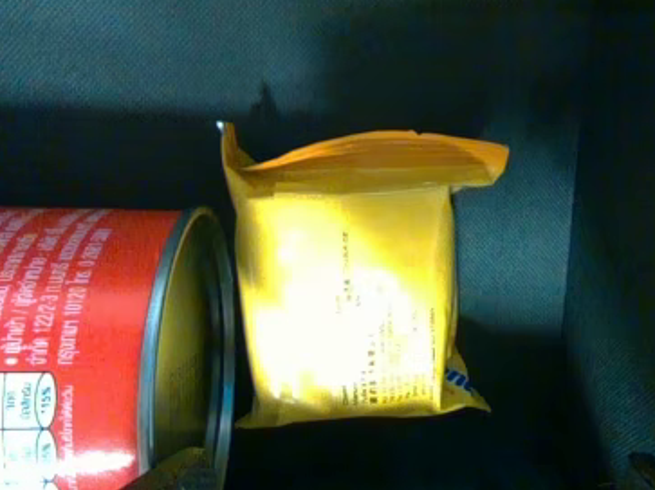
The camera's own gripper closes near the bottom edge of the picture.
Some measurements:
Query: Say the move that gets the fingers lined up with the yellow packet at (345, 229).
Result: 0.5 in left and 1.1 in up.
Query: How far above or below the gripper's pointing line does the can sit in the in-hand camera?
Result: 1.1 in up.
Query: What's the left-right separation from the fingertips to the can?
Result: 2.1 in left.
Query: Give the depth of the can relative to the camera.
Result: ~3.3 in.
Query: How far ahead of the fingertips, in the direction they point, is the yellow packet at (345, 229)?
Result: ~1.6 in.
